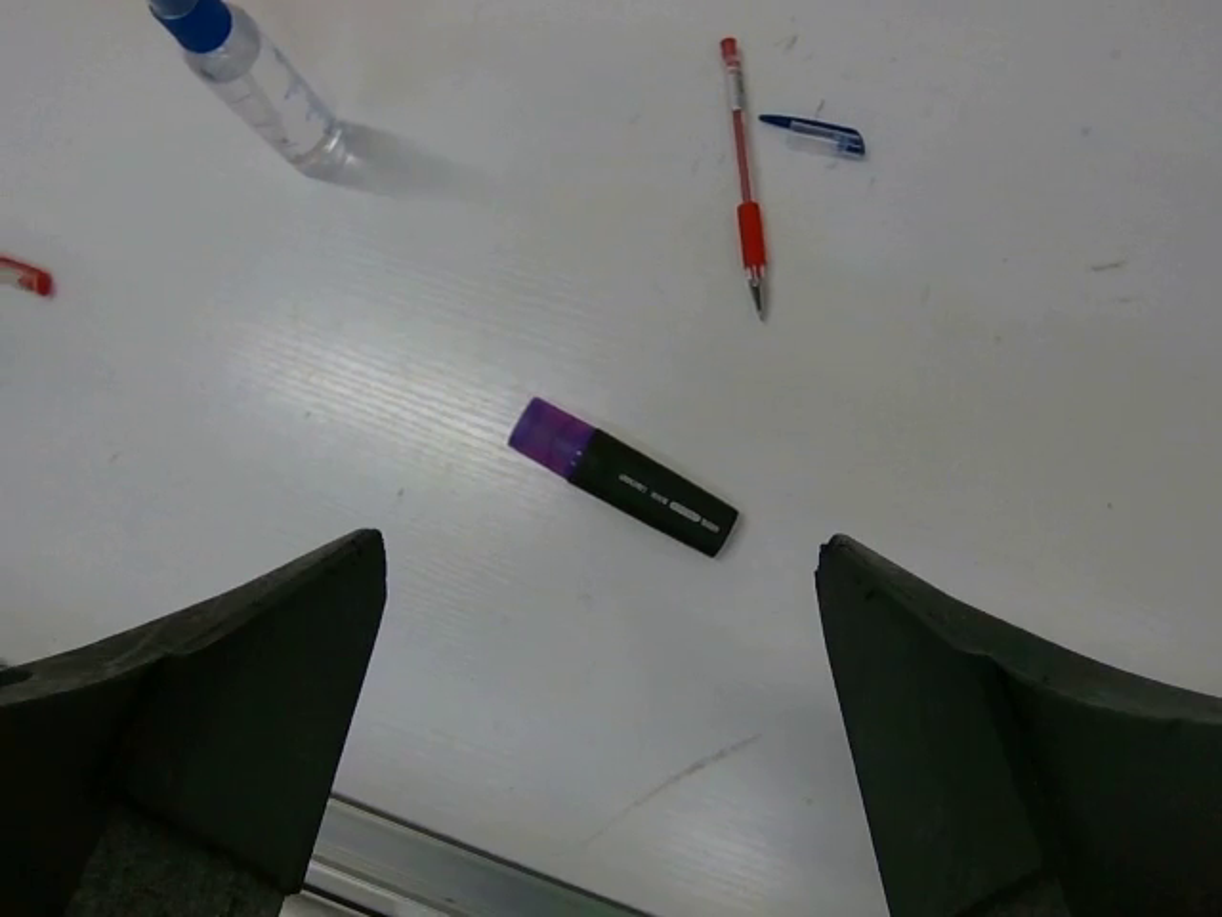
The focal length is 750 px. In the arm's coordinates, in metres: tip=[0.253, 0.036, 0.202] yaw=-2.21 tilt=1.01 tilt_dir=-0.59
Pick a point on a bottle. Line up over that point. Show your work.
Bottle: pixel (231, 56)
Spot straight below the gripper: (654, 555)
Gap right in the picture ≈ -0.157 m
Gap up in the picture ≈ 0.189 m
Picture right, in the arm's axes = (cos(yaw), sin(yaw)) = (cos(-2.21), sin(-2.21)) = (-0.597, -0.803)
Picture up, in the arm's axes = (-sin(yaw), cos(yaw)) = (0.803, -0.597)
Move = gap right * picture right + gap up * picture up = -0.157 * (-0.597, -0.803) + 0.189 * (0.803, -0.597) = (0.245, 0.013) m
Goal = tip + move = (0.253, 0.036) + (0.245, 0.013) = (0.498, 0.049) m
Length of the move = sqrt(0.245^2 + 0.013^2) = 0.245 m
Lined up before moving (within 0.02 m)? 0.245 >= 0.02, so no
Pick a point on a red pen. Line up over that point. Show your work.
Red pen: pixel (749, 211)
Spot straight below the gripper: (654, 555)
Gap right in the picture ≈ 0.044 m
Gap up in the picture ≈ 0.155 m
Picture right, in the arm's axes = (cos(yaw), sin(yaw)) = (cos(-2.21), sin(-2.21)) = (-0.597, -0.803)
Picture up, in the arm's axes = (-sin(yaw), cos(yaw)) = (0.803, -0.597)
Move = gap right * picture right + gap up * picture up = 0.044 * (-0.597, -0.803) + 0.155 * (0.803, -0.597) = (0.098, -0.128) m
Goal = tip + move = (0.253, 0.036) + (0.098, -0.128) = (0.351, -0.092) m
Length of the move = sqrt(0.098^2 + (-0.128)^2) = 0.161 m
Lined up before moving (within 0.02 m)? 0.161 >= 0.02, so no
